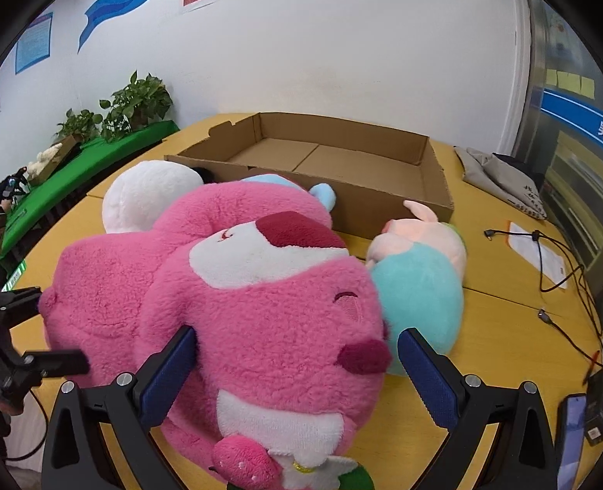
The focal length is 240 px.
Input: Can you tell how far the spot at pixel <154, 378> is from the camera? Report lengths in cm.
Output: 6.2 cm
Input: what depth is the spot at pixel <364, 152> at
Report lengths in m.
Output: 0.553 m
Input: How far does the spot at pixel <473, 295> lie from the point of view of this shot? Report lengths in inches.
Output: 9.9 in
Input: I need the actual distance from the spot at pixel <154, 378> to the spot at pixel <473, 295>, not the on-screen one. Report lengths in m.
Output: 0.337 m
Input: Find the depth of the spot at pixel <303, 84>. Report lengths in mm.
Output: 830 mm
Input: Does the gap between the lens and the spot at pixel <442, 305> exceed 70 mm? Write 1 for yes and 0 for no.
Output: 1
